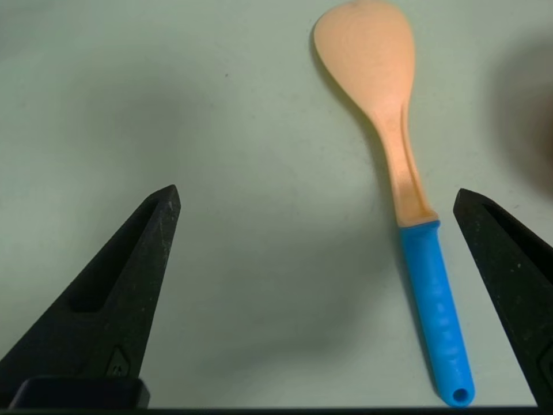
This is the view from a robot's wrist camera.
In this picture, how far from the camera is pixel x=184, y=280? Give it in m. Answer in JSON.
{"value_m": 0.165}
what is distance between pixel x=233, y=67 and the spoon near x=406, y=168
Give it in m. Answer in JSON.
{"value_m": 0.090}
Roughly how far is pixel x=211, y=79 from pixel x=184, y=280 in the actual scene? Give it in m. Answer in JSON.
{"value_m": 0.092}
